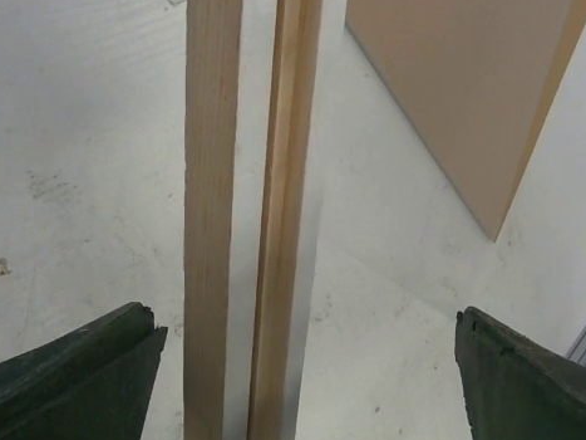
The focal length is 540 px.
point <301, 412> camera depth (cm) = 34.3
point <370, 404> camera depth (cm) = 39.3
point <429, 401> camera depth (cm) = 44.8
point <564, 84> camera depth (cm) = 55.6
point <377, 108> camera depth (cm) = 36.1
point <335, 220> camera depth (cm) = 34.6
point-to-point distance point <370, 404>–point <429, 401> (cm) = 8.2
